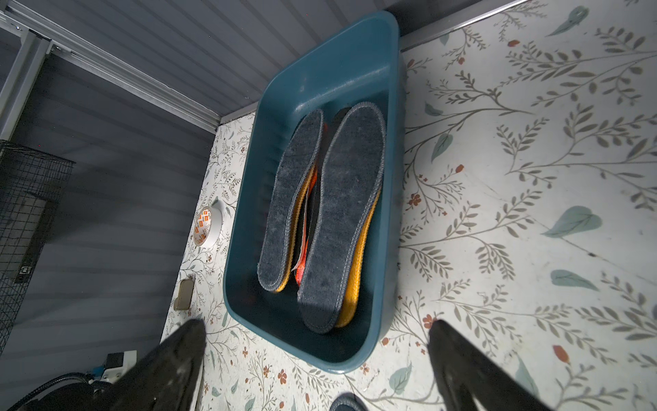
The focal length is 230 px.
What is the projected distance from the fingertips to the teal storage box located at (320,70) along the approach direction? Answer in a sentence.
The forward distance from the fingertips along the gripper's pointing direction to the teal storage box located at (320,70) is 32.2 cm.
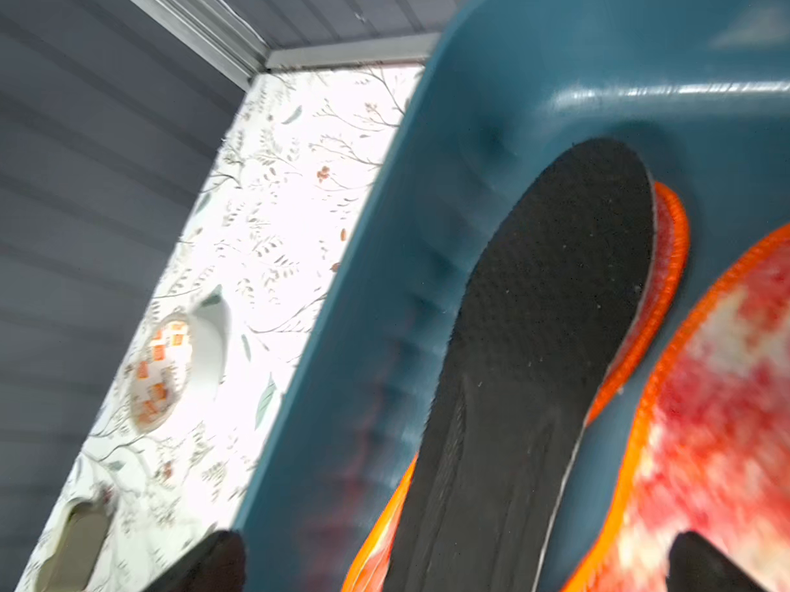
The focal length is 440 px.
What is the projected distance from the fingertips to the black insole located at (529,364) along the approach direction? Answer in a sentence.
The forward distance from the fingertips along the gripper's pointing direction to the black insole located at (529,364) is 9.1 cm.
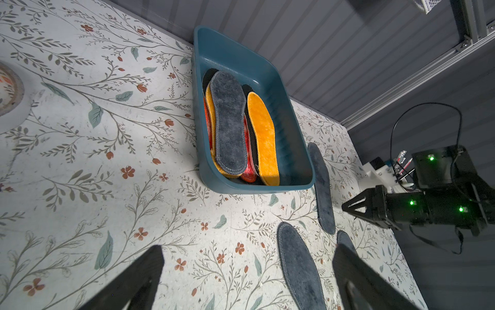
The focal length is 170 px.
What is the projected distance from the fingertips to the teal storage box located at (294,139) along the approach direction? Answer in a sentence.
The forward distance from the fingertips along the gripper's pointing direction to the teal storage box located at (294,139) is 31.4 cm.
